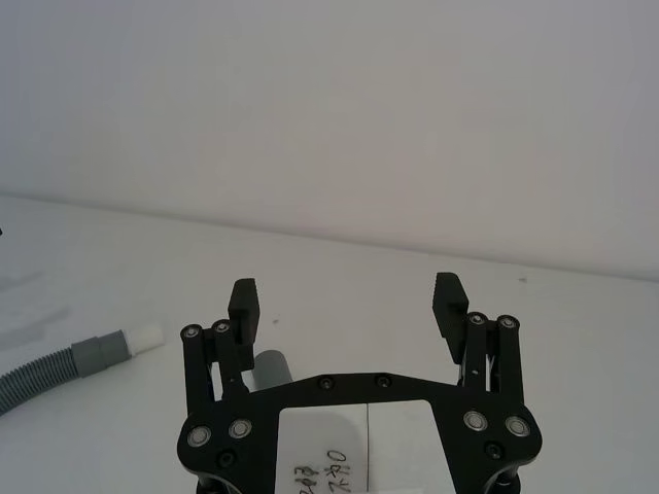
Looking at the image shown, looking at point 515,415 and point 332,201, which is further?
point 332,201

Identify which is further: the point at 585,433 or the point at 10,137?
the point at 10,137

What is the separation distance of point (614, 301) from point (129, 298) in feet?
1.539

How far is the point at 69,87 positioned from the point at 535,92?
1.572ft

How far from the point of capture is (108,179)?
500mm

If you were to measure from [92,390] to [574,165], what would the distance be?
1.485ft

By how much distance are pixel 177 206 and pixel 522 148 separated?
39.4cm

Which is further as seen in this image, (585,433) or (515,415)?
(585,433)

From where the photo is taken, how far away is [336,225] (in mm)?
471

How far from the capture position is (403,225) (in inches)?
17.80

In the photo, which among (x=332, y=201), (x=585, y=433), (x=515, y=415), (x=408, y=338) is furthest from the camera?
(x=332, y=201)

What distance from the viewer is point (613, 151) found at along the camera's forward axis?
1.210 ft

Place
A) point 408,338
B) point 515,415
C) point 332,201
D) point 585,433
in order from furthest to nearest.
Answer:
point 332,201 > point 408,338 > point 585,433 > point 515,415

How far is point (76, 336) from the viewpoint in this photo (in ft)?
1.087

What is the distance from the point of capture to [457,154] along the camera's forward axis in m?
0.398

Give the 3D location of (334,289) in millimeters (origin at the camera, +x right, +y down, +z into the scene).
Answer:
(2, 42, 395)

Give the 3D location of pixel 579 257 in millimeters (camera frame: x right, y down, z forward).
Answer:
(267, 12, 432)

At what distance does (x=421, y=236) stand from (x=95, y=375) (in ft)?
1.103

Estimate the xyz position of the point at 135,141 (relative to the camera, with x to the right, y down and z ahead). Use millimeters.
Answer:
(-227, -122, 466)

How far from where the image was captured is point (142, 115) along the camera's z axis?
0.446 meters

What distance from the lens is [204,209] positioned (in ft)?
1.630

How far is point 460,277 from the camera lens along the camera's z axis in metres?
0.418

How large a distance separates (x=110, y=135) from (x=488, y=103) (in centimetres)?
41.2
